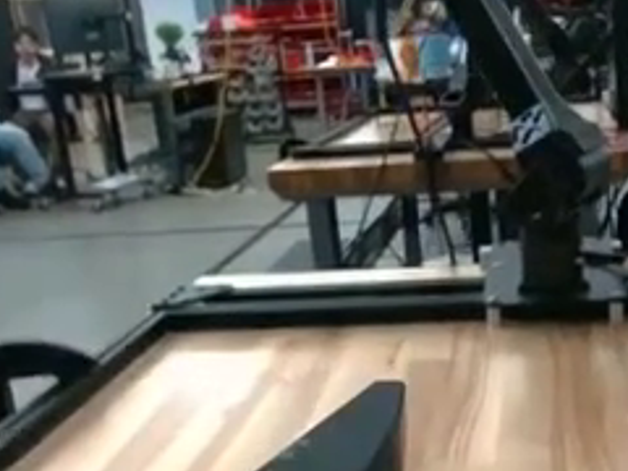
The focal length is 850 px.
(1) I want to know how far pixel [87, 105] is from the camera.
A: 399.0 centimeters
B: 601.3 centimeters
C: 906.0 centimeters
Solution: B
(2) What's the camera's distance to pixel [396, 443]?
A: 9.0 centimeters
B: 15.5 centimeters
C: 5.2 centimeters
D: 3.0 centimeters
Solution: A
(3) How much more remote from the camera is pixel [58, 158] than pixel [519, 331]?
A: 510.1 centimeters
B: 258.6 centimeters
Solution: A
